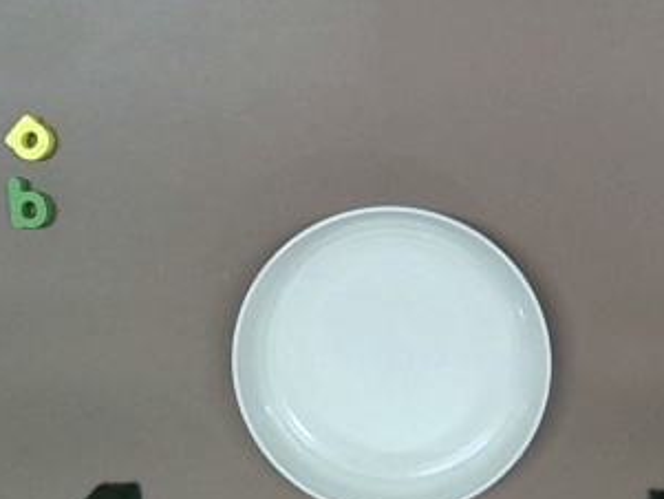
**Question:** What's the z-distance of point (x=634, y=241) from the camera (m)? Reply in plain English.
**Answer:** Point (x=634, y=241) appears at a camera distance of 0.517 m.

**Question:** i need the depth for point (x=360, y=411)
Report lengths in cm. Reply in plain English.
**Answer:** Looking through the camera, point (x=360, y=411) is about 56.3 cm away.

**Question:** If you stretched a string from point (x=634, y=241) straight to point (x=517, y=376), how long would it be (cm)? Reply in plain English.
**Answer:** The real-world distance between point (x=634, y=241) and point (x=517, y=376) is approximately 11.2 cm.

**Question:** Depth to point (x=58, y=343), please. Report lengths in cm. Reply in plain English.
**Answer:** The distance between the lens and point (x=58, y=343) is 60.0 cm.

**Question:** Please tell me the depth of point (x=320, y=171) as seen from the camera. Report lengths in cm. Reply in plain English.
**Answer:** The z-distance from the camera to point (x=320, y=171) is 54.7 cm.

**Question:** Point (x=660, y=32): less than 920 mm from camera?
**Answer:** yes

